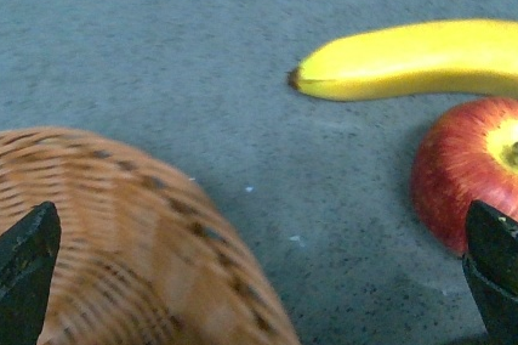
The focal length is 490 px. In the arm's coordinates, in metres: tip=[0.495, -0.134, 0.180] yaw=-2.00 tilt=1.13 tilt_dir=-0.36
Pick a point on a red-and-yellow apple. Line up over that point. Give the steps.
Red-and-yellow apple: at (505, 152)
Where the gripper would land: (264, 300)
Offset right in the picture: about 0.097 m
Offset up in the picture: about 0.053 m
Picture right, in the arm's axes = (cos(yaw), sin(yaw)) = (cos(-2.00), sin(-2.00)) = (-0.416, -0.909)
Picture up, in the arm's axes = (-sin(yaw), cos(yaw)) = (0.909, -0.416)
Move = offset right * picture right + offset up * picture up = 0.097 * (-0.416, -0.909) + 0.053 * (0.909, -0.416) = (0.008, -0.110) m
New position = tip + move = (0.495, -0.134) + (0.008, -0.110) = (0.503, -0.244) m
Distance to move = sqrt(0.008^2 + (-0.110)^2) = 0.110 m
Lined up before moving (within 0.02 m)? 0.110 >= 0.02, so no
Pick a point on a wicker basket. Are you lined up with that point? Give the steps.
Wicker basket: at (163, 304)
Where the gripper would land: (264, 300)
Offset right in the picture: about -0.048 m
Offset up in the picture: about 0.010 m
Picture right, in the arm's axes = (cos(yaw), sin(yaw)) = (cos(-2.00), sin(-2.00)) = (-0.416, -0.909)
Picture up, in the arm's axes = (-sin(yaw), cos(yaw)) = (0.909, -0.416)
Move = offset right * picture right + offset up * picture up = -0.048 * (-0.416, -0.909) + 0.010 * (0.909, -0.416) = (0.029, 0.039) m
New position = tip + move = (0.495, -0.134) + (0.029, 0.039) = (0.524, -0.095) m
Distance to move = sqrt(0.029^2 + 0.039^2) = 0.049 m
Lined up (within 0.02 m)? 0.049 >= 0.02, so no
